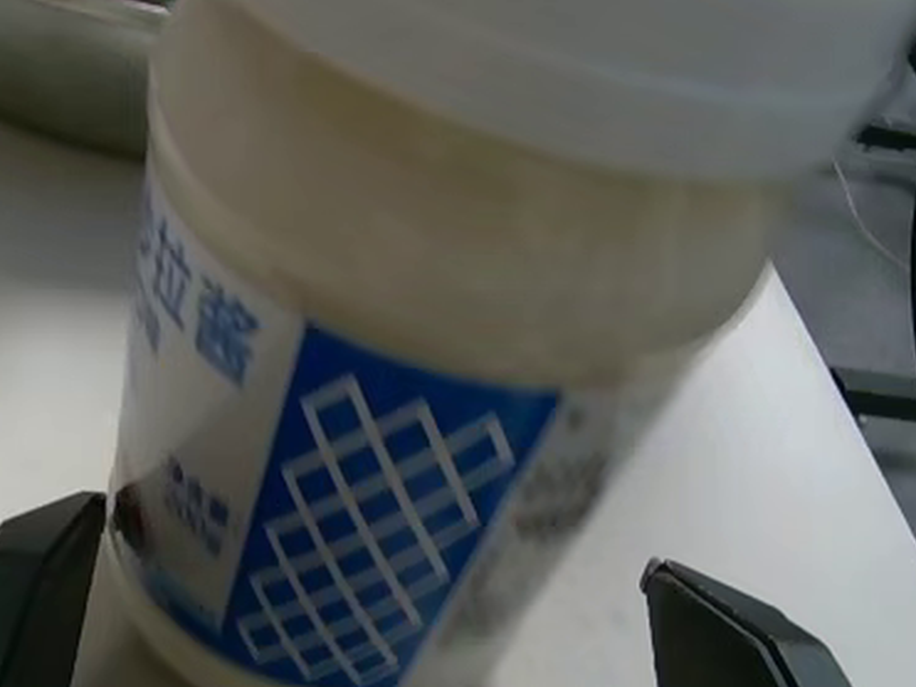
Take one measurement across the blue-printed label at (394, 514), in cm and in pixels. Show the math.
Actual size ≈ 4.7 cm
Opposite edges: (126, 394), (540, 580)
Apparent size = √((540 − 126)² + (580 − 394)²) = 454 px
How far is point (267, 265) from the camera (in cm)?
7.6
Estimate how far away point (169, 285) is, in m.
0.085
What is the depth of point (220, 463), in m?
0.091
